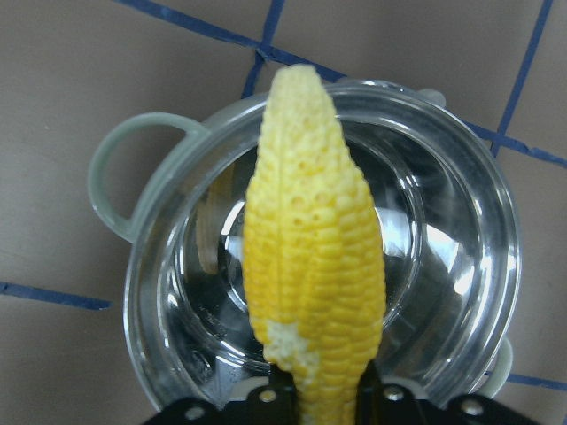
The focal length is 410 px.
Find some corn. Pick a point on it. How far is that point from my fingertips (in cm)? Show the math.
Where the fingertips would meet: at (317, 361), depth: about 16.0 cm
Corn: at (315, 289), depth: about 12.0 cm
Ahead = object depth - fingertip depth = 12.0 - 16.0 = -4.0 cm
Right of the fingertips: about -0.4 cm
Down from the fingertips: about -3.5 cm
Total distance = sqrt(ahead^2 + right^2 + down^2) = sqrt((-4.0)^2 + (-0.4)^2 + (-3.5)^2) = 5.3 cm
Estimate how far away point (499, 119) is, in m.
0.390
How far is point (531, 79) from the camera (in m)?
0.389
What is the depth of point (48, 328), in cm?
33.5
